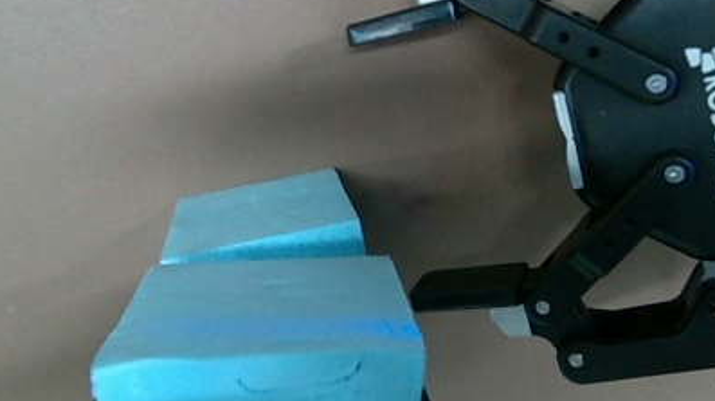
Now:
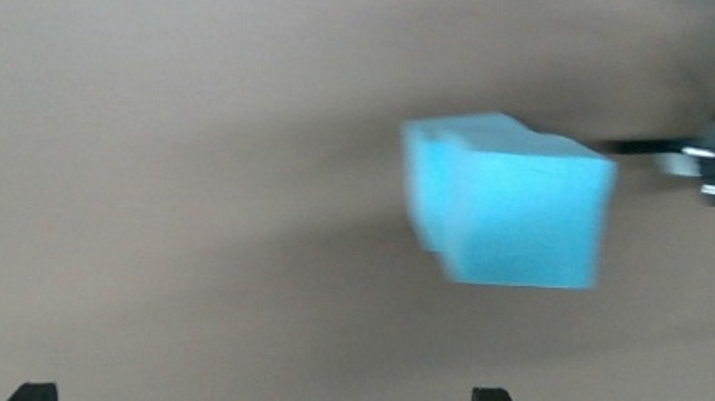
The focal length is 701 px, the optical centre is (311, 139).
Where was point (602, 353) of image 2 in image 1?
out of view
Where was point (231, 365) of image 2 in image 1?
out of view
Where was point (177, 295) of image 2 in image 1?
out of view
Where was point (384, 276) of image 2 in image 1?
out of view
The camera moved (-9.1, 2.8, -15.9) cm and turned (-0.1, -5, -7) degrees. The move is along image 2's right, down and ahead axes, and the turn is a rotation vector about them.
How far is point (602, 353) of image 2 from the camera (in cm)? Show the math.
In image 1: out of view, so can't triangulate
Depth ≈ 45.2 cm
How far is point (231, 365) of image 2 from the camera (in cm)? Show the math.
In image 1: out of view, so can't triangulate
Depth ≈ 45.0 cm
